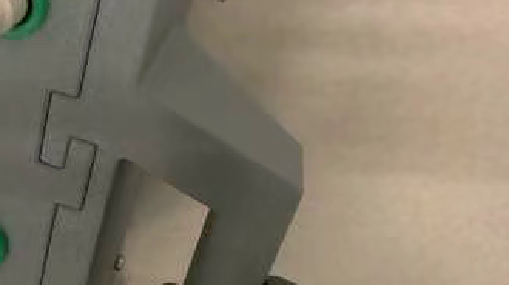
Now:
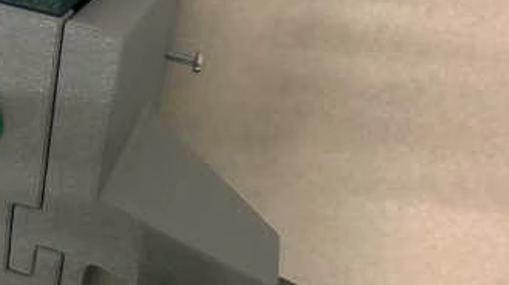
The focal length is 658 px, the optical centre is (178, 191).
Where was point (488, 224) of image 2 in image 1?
[460, 35]
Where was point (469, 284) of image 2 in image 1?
[448, 109]
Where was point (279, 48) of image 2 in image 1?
out of view
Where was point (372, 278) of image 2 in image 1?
[345, 113]
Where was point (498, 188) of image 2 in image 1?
out of view
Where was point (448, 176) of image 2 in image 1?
out of view
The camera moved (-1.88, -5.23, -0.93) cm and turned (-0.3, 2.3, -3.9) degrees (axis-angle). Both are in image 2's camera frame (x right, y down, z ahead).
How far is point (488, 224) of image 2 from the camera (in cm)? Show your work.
Match in image 1: (460, 35)
Lens distortion: small
Corrected for the turn = (460, 35) rotated by (0.3, -2.3, 3.9) degrees = (439, 52)
Parallax in y = 52 − 224 = -172 px
Pixels from centre = 52 − 191 = -139 px
Depth = (focal length × move down − pixels from centre × move ahead) ÷ parallax = (658 × (-5.23) − (-139) × (-0.93)) ÷ (-172) = (-3441.34 − 129.27) ÷ (-172) = -3570.61 ÷ (-172) = 20.8 cm
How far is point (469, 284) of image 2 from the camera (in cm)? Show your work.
Match in image 1: (448, 109)
Lens distortion: small
Corrected for the turn = (448, 109) rotated by (0.3, -2.3, 3.9) degrees = (423, 124)
Parallax in y = 124 − 284 = -160 px
Pixels from centre = 124 − 191 = -67 px
Depth = (focal length × move down − pixels from centre × move ahead) ÷ parallax = (658 × (-5.23) − (-67) × (-0.93)) ÷ (-160) = (-3441.34 − 62.31) ÷ (-160) = -3503.65 ÷ (-160) = 21.9 cm
